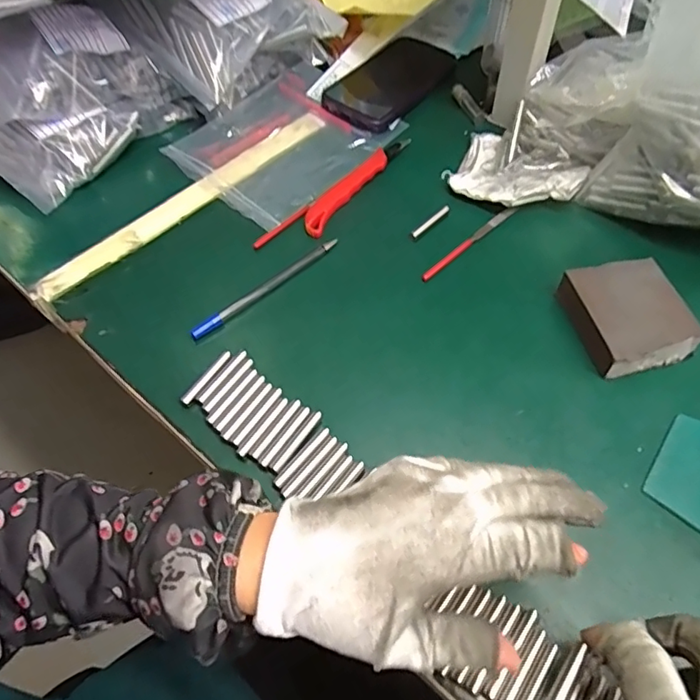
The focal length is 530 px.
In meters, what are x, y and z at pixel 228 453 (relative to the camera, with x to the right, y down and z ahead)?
(-0.077, 0.066, 0.337)

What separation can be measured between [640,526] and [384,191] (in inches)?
13.05

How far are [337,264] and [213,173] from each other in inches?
6.62

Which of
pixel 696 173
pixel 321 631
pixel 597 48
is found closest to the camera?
pixel 321 631

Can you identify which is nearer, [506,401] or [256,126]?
[506,401]

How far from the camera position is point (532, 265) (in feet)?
1.418

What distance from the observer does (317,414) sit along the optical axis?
351mm

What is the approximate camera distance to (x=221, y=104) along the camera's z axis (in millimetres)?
537

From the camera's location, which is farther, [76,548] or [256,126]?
[256,126]

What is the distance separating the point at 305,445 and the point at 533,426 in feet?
0.490

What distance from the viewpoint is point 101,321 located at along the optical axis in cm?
40.8

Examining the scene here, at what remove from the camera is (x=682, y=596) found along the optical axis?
286 millimetres

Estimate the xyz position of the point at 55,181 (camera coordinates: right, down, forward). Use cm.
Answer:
(-26.9, -15.4, 48.6)

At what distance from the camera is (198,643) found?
23.6cm

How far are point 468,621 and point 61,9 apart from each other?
0.611m

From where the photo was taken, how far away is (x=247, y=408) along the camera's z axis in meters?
0.352

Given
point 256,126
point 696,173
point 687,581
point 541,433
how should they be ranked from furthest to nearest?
point 256,126 → point 696,173 → point 541,433 → point 687,581

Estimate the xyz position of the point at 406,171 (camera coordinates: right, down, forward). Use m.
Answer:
(0.054, -0.170, 0.503)

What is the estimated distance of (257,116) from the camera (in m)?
0.553

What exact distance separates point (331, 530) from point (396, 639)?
0.168 feet

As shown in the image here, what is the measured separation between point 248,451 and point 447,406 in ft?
0.439

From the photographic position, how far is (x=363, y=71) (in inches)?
23.30

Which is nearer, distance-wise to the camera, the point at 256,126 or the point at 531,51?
the point at 531,51
